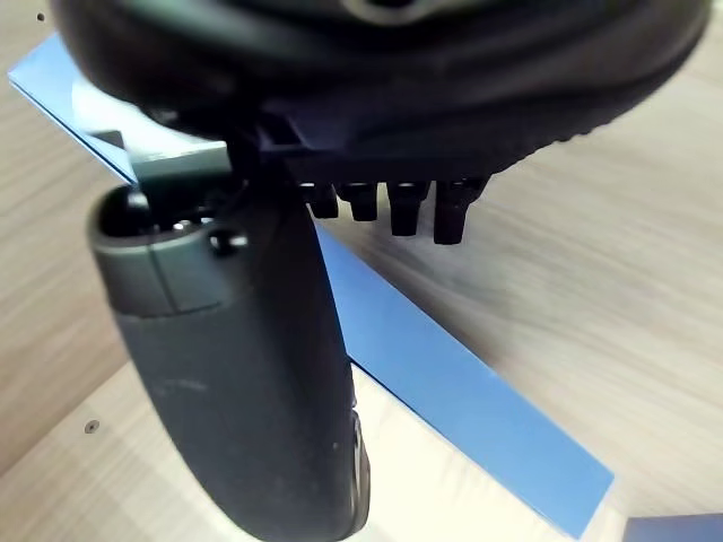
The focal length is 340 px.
Input: Find the distance between the spot at pixel (541, 151) and the camera.
A: 6.5 cm
B: 3.2 cm
C: 27.8 cm
D: 13.5 cm
Output: D
Input: What's the distance from my viewpoint to the spot at pixel (320, 382)?
A: 2.9 cm
B: 6.3 cm
Output: B
Input: is the spot at pixel (703, 93) nearer to camera compared to the spot at pixel (346, 486)
A: No
B: Yes
Output: A
Input: Can you tell if the spot at pixel (388, 76) is closer to the camera than the spot at pixel (355, 178)?
A: Yes
B: No
Output: A
Input: depth of the spot at pixel (257, 478)
A: 1.9 cm
B: 6.3 cm
C: 3.5 cm
Output: B
Input: how far is it the spot at pixel (703, 93) to the spot at pixel (355, 178)
A: 22.2 cm
B: 8.0 cm
C: 11.2 cm
D: 15.8 cm
Output: C
